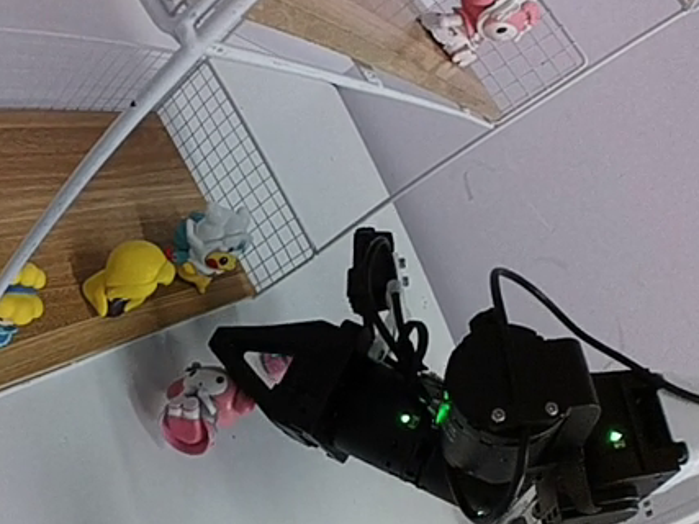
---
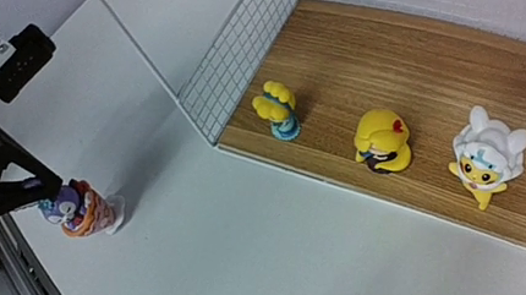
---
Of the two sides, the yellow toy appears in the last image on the right.
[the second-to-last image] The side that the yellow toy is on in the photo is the left.
